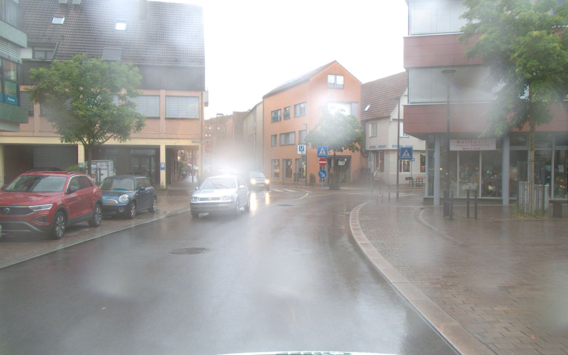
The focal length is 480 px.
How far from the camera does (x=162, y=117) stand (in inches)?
1339

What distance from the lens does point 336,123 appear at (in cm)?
3846

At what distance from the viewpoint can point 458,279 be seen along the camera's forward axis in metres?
7.04

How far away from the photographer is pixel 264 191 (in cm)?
3587

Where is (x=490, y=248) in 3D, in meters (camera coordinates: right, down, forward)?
(4.16, 1.45, 9.85)

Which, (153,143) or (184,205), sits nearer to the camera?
(184,205)

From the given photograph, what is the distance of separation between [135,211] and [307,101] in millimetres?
35070

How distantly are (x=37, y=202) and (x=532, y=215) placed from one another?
14441 mm

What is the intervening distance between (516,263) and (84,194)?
10637mm

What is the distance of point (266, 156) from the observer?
6152 centimetres

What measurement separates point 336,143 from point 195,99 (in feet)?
35.9

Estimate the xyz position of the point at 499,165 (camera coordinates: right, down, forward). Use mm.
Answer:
(9770, -399, 22170)

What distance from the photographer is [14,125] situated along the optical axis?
19183mm

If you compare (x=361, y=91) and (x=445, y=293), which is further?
(x=361, y=91)

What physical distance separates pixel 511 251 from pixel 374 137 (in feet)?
137

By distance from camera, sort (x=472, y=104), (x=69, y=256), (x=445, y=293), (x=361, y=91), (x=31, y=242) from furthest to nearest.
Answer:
1. (x=361, y=91)
2. (x=472, y=104)
3. (x=31, y=242)
4. (x=69, y=256)
5. (x=445, y=293)

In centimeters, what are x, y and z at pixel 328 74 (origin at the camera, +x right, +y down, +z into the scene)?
(418, -999, 4990)

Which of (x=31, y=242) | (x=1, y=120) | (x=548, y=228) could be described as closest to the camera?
(x=31, y=242)

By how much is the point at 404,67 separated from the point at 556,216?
9477 millimetres

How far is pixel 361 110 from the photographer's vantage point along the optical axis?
55058 millimetres

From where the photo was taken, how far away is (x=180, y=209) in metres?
20.7

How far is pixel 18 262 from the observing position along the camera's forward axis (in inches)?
419
